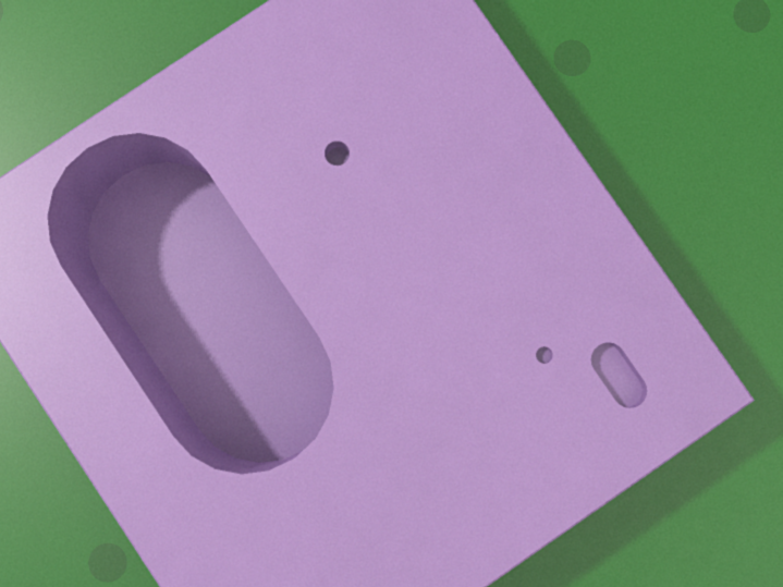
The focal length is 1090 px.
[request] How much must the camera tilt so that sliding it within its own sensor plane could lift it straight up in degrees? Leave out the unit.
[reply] 85
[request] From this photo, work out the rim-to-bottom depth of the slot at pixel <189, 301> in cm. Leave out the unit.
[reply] 4
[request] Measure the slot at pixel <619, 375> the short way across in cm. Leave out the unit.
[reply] 1
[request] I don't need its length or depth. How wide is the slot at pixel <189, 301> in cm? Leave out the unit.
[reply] 5
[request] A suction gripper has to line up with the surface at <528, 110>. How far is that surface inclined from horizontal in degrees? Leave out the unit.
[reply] 0
